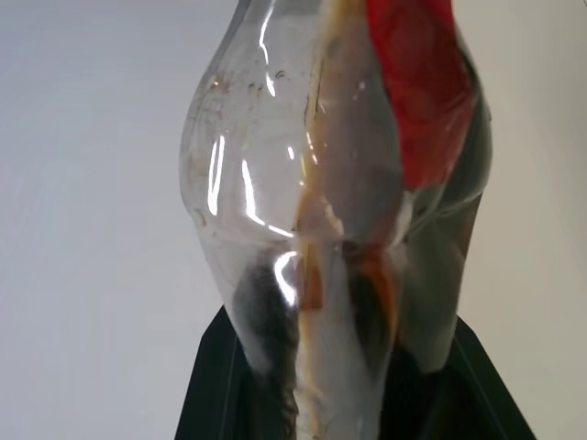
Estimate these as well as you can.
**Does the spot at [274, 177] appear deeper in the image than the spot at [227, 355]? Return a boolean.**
True

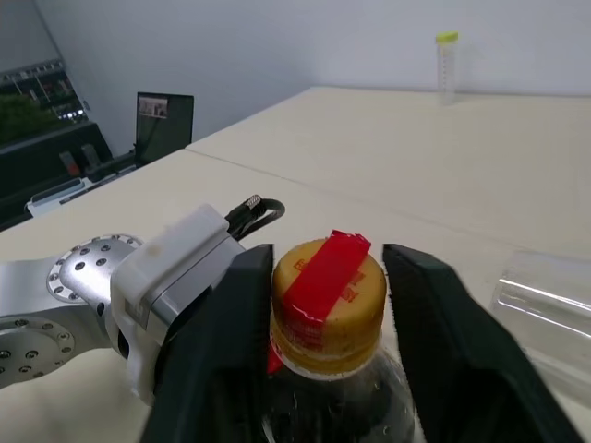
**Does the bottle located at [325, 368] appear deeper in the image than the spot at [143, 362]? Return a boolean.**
False

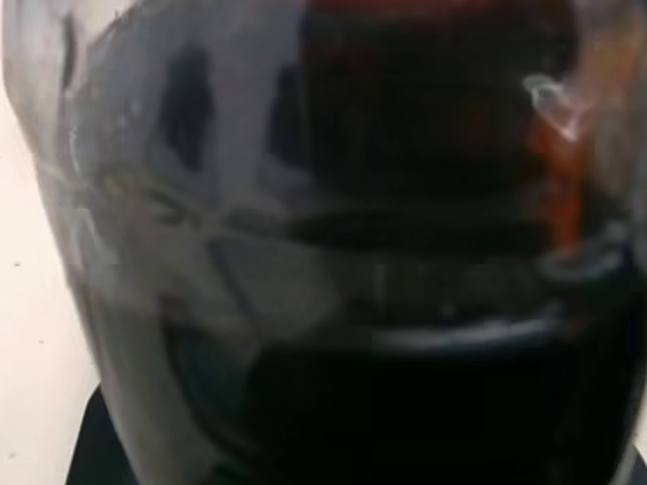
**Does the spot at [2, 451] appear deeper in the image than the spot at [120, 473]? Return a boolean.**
True

